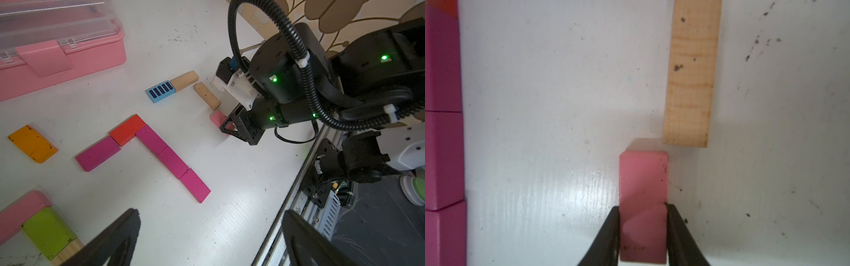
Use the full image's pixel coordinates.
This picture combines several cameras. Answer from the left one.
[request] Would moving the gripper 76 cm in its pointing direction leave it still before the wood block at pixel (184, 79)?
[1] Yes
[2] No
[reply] [2]
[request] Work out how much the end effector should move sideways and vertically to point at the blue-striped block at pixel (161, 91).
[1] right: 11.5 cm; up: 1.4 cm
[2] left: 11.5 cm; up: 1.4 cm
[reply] [2]
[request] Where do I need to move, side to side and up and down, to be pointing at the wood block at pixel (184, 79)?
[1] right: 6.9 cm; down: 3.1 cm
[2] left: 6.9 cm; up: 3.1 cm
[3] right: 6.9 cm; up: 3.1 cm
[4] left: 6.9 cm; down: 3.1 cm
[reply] [2]
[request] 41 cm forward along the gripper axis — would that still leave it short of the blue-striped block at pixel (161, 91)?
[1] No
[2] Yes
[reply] [1]
